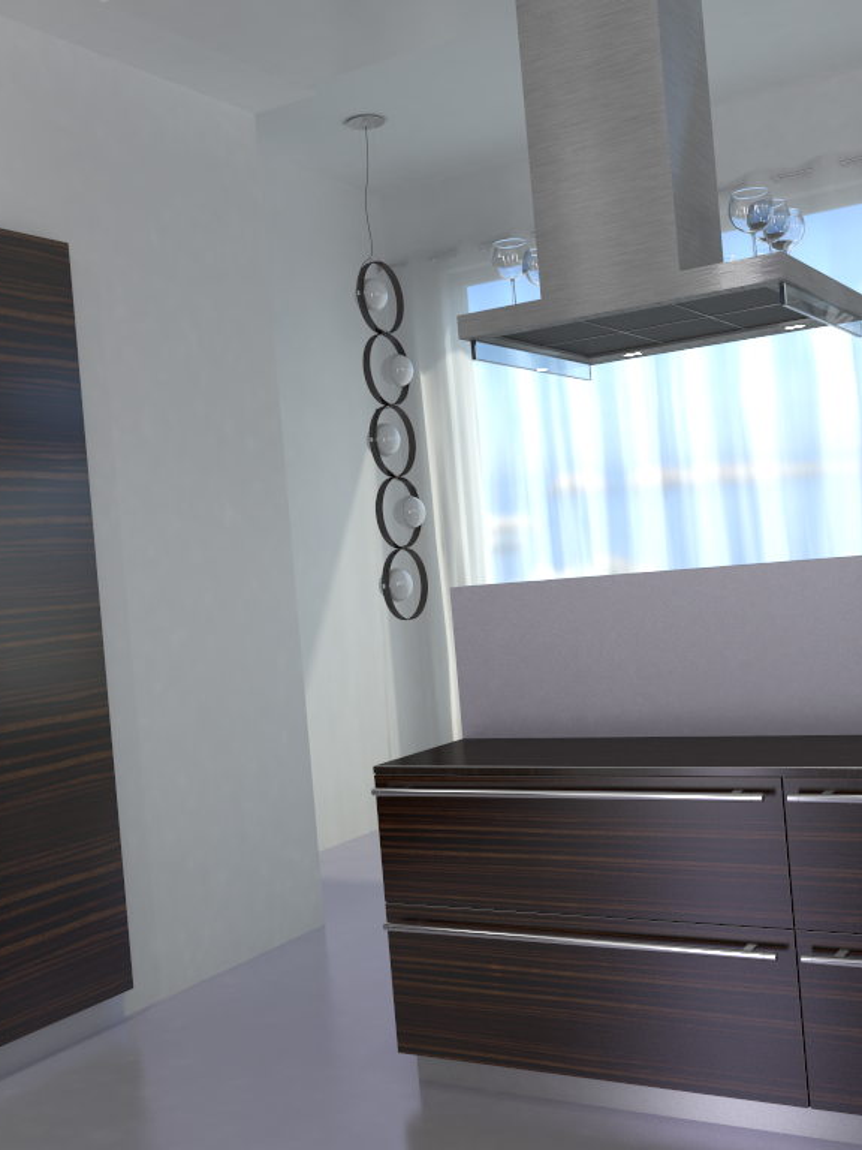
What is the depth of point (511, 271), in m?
3.949
